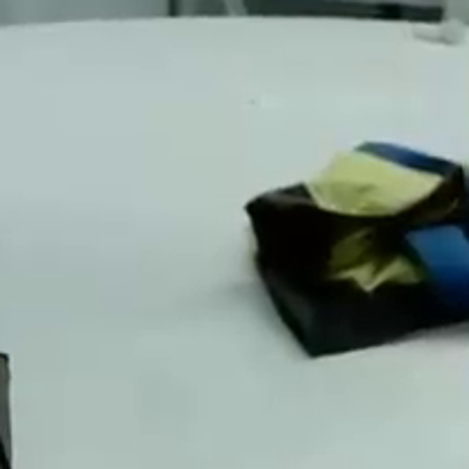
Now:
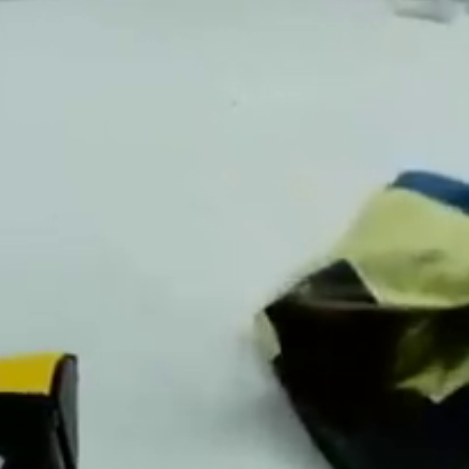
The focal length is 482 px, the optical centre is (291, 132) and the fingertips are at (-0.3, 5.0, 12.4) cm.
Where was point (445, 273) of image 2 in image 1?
[375, 199]
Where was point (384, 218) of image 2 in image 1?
[342, 166]
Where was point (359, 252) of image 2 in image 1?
[316, 181]
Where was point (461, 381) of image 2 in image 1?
[385, 277]
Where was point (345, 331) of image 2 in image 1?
[292, 218]
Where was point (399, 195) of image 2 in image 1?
[359, 155]
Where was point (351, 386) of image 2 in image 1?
[303, 268]
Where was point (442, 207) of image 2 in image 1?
[388, 162]
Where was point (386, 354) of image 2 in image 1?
[328, 246]
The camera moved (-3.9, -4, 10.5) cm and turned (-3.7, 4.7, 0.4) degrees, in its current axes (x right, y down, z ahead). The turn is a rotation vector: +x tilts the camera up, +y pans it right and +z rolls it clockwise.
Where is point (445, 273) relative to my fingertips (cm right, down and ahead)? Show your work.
Same point in image 1: (375, 199)
Lens distortion: significant, but it mostly cancels in the depth
Without the rotation = (375, 199) rotated by (3.7, -4.7, -0.4) degrees = (335, 167)
Shift in x = 335 - 445 = -110 px
Pixels from centre = 335 - 291 = 44 px
Depth = (focal length · move right - pixels from centre · move ahead) / shift = (482 · (-3.9) - 44 · 10.5) / (-110) = (-1879.8 - 462) / (-110) = -2341.8 / (-110) = 21.3 cm
Right of the camera ≈ 7.3 cm
Down from the camera ≈ 6.6 cm
Offset = (right, down, depth) - fingertips = (7.3, 6.6, 21.3) - (-0.3, 5.0, 12.4) = (7.6, 1.6, 8.9) cm
Would the fingertips close on that exact spot? no
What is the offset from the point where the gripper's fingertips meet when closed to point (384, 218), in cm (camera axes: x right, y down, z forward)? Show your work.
Same point in image 1: (342, 166)
Lens distortion: small
Without the rotation = (342, 166) rotated by (3.7, -4.7, -0.4) degrees = (302, 134)
Shift in y = 134 - 218 = -84 px
Pixels from centre = 134 - 132 = 2 px
Depth = (focal length · move down - pixels from centre · move ahead) / shift = (482 · (-4) - 2 · 10.5) / (-84) = (-1928 - 21) / (-84) = -1949 / (-84) = 23.2 cm
Right of the camera = (x - centre x) · depth / focal length = (384 - 291) · 23.2 / 482 = 4.5 cm
Down from the camera = (y - centre y) · depth / focal length = (218 - 132) · 23.2 / 482 = 4.1 cm
Offset = (right, down, depth) - fingertips = (4.5, 4.1, 23.2) - (-0.3, 5.0, 12.4) = (4.8, -0.9, 10.8) cm
Would the fingertips close on that exact spot? no
